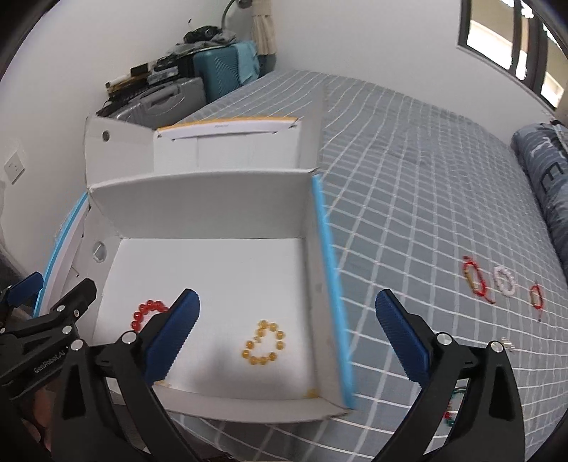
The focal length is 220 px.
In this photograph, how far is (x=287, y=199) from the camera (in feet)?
0.876

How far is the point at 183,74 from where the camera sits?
713 millimetres

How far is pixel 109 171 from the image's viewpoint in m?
0.269

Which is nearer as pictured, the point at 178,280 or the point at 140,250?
the point at 178,280

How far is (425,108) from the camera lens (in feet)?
2.539

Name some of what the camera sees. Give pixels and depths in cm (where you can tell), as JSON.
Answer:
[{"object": "white cardboard box", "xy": [320, 284]}, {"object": "red cord bracelet", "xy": [478, 279]}, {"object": "smaller red bracelet", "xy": [536, 297]}, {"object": "grid-patterned bed", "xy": [408, 199], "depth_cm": 41.5}, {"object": "white bead bracelet", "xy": [505, 280]}, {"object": "teal suitcase", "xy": [227, 68], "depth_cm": 79.1}]

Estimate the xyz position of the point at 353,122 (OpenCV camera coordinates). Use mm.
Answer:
(219, -376, 668)

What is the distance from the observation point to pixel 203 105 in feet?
2.654

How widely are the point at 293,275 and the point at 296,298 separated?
0.111 ft

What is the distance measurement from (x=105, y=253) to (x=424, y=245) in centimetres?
54.4

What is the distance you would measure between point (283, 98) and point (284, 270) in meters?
0.774

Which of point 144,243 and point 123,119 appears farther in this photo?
point 123,119

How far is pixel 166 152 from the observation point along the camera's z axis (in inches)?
16.76

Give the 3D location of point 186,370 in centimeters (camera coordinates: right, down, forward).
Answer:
(-12.3, 16.5, 20.0)

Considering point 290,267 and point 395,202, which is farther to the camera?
point 395,202

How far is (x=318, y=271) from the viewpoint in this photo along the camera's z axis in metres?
0.203

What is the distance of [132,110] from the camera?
524 mm
